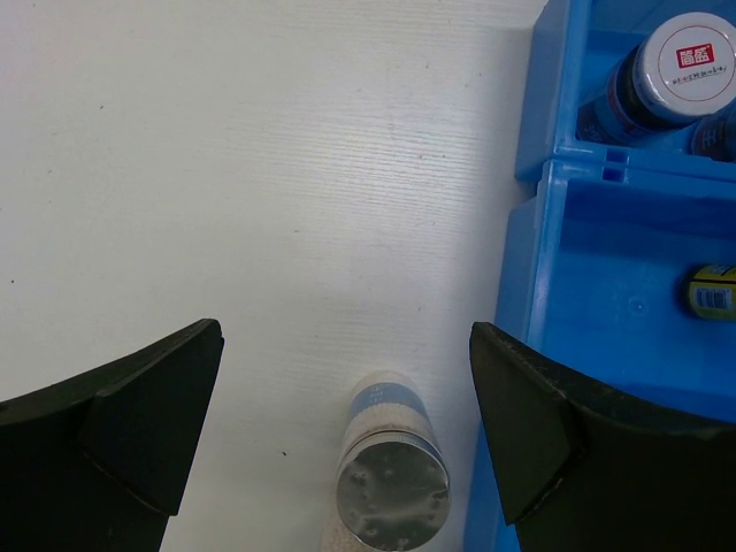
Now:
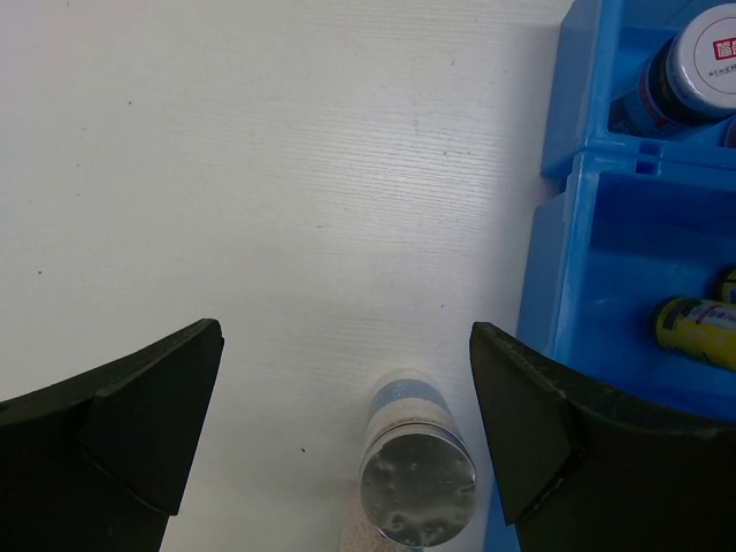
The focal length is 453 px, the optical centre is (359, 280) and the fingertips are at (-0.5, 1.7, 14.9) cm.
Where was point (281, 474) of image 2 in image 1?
[263, 477]
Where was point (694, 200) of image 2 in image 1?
[660, 205]
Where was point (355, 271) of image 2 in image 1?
[334, 275]
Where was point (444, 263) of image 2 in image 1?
[421, 266]
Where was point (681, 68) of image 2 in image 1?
[646, 76]
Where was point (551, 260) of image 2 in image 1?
[523, 265]
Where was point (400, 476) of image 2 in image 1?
[375, 483]
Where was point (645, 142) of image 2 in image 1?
[612, 149]
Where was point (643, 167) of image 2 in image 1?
[610, 174]
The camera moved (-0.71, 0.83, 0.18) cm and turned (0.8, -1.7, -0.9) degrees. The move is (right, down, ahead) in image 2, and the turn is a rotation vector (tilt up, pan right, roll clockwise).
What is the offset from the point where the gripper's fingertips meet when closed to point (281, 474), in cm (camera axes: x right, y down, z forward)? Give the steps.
In image 1: (263, 477)
Lens distortion: small
Without the rotation = (263, 477) rotated by (-0.8, 1.7, 0.9) degrees = (273, 482)
Disparity in x = 273 − 281 = -8 px, too small to triangulate
Depth ≈ 36.8 cm
Right of the camera ≈ -6.4 cm
Down from the camera ≈ 15.9 cm
Offset = (right, down, depth) − fingertips = (-6.4, 15.9, 36.8) − (-0.5, 1.7, 14.9) = (-5.9, 14.2, 21.9) cm
Between the fingers? no
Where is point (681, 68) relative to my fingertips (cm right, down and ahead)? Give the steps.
In image 1: (646, 76)
Lens distortion: small
Without the rotation = (646, 76) rotated by (-0.8, 1.7, 0.9) degrees = (667, 84)
Disparity in y = 84 − 68 = 16 px
Pixels from centre = 84 − 280 = -196 px
Depth = (focal length × move down − pixels from centre × move ahead) / disparity = (453 × 0.83 − (-196) × 0.18) / 16 = (375.99 − (-35.28)) / 16 = 411.27 / 16 = 25.7 cm
Right of the camera ≈ 18.5 cm
Down from the camera ≈ -12.2 cm
Offset = (right, down, depth) − fingertips = (18.5, -12.2, 25.7) − (-0.5, 1.7, 14.9) = (19.0, -13.9, 10.8) cm
Between the fingers? no
